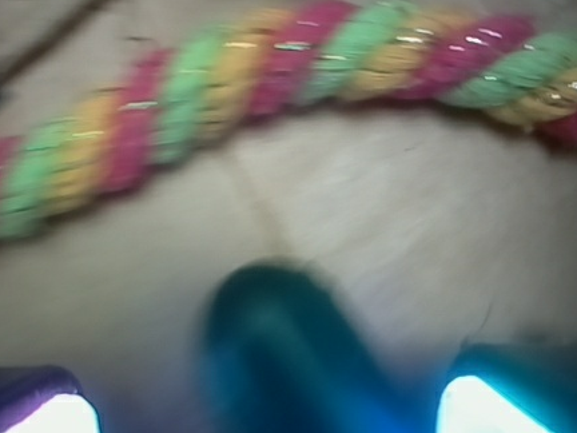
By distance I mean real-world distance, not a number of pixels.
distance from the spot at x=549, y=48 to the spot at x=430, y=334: 0.06m
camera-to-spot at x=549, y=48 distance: 0.08m
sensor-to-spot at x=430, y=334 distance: 0.08m
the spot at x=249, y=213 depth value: 0.08m
